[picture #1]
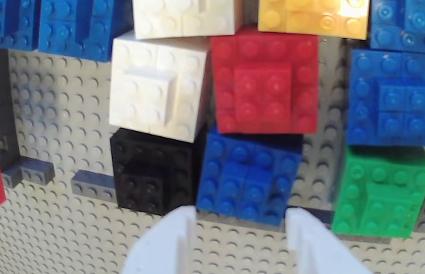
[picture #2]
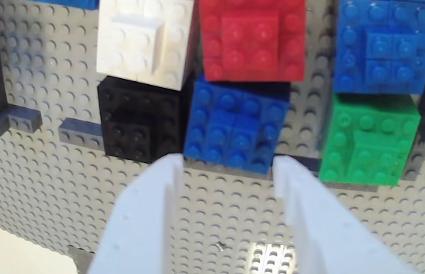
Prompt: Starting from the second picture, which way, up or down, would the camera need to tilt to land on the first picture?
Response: up

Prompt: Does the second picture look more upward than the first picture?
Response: no

